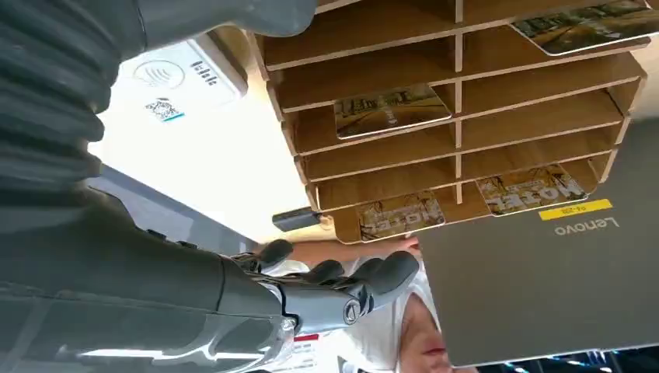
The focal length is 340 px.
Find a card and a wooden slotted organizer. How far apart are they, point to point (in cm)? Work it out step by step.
Card: at (529, 189), depth ≈ 21.0 cm
Wooden slotted organizer: at (568, 123), depth ≈ 20.5 cm
Gap in the image plane ≈ 4.6 cm
Depth gap = 21.0 - 20.5 = 0.5 cm
Straight-line distance = sqrt(gap in the image plane^2 + depth gap^2) = sqrt(4.6^2 + 0.5^2) = 4.6 cm
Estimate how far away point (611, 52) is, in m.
0.17
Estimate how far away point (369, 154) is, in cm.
22.5
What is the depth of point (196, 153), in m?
0.36
